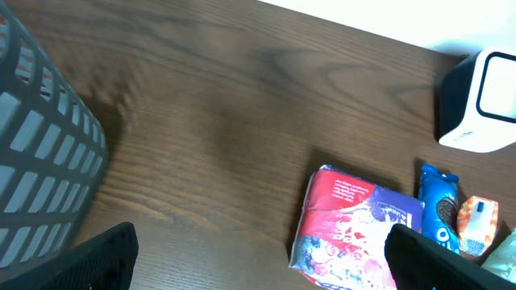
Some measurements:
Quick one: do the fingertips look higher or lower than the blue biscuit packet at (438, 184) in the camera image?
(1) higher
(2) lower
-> 2
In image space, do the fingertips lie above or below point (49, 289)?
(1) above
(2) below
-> 1
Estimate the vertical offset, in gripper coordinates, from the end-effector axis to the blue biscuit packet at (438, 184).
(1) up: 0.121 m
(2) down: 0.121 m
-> 2
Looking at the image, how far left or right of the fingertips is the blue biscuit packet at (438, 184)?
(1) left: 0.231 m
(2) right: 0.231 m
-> 2
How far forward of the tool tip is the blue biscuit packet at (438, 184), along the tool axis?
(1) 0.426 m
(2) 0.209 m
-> 2
